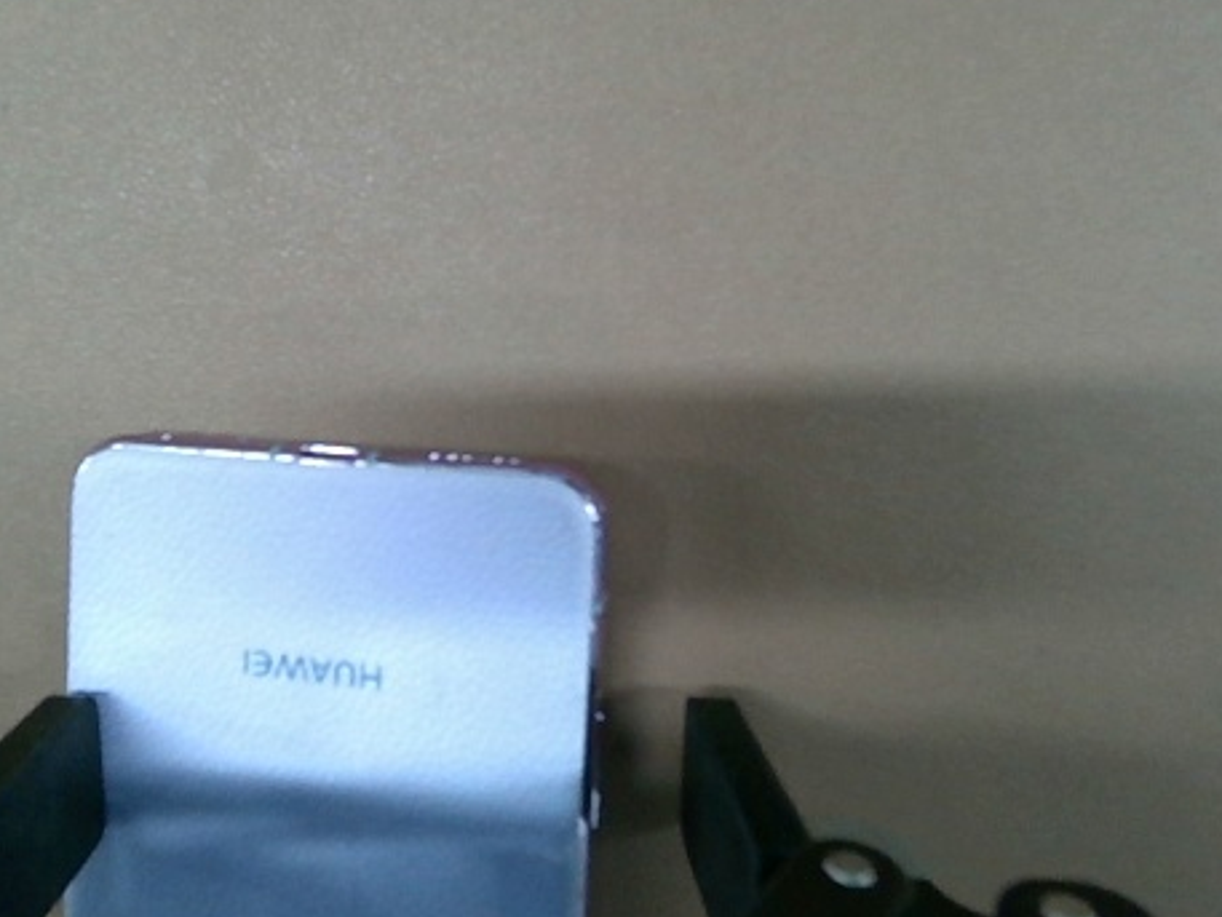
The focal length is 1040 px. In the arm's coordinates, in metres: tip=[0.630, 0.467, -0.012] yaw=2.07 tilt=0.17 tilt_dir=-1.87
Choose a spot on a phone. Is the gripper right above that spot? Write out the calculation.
Phone: pixel (332, 667)
Spot straight below the gripper: (401, 725)
Error right in the picture: about -0.005 m
Error up in the picture: about 0.015 m
Picture right, in the arm's axes = (cos(yaw), sin(yaw)) = (cos(2.07), sin(2.07)) = (-0.479, 0.878)
Picture up, in the arm's axes = (-sin(yaw), cos(yaw)) = (-0.878, -0.479)
Move = error right * picture right + error up * picture up = -0.005 * (-0.479, 0.878) + 0.015 * (-0.878, -0.479) = (-0.011, -0.012) m
Goal = tip + move = (0.630, 0.467) + (-0.011, -0.012) = (0.619, 0.455) m
Distance to move = sqrt((-0.011)^2 + (-0.012)^2) = 0.016 m
Lined up (within 0.02 m)? 0.016 < 0.02, so yes
